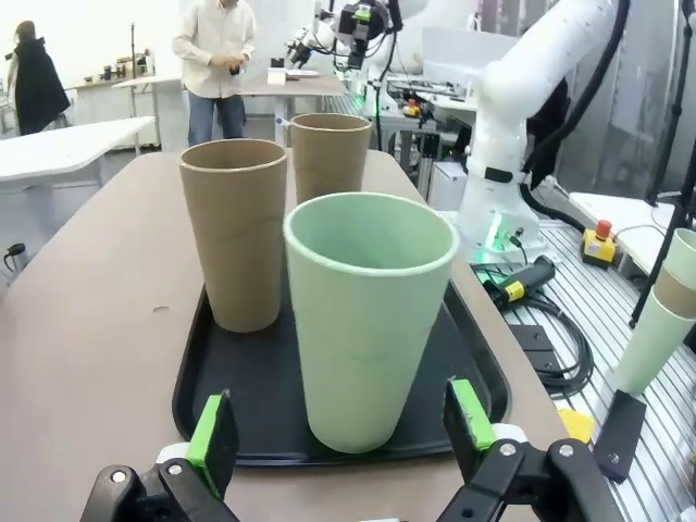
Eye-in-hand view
The mint cup has a width of seventy-four millimetres.
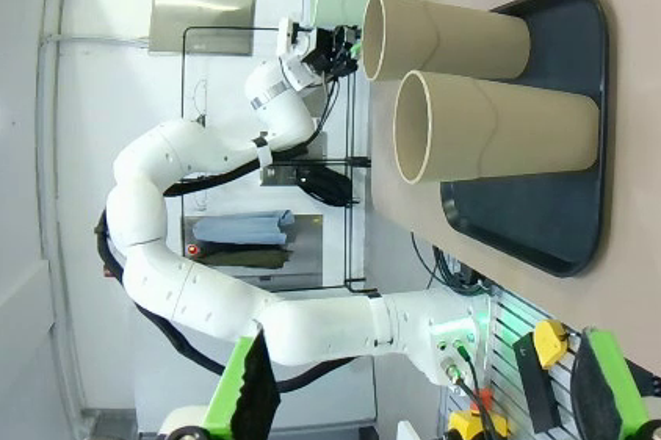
The tan cups has a width of seventy-three millimetres.
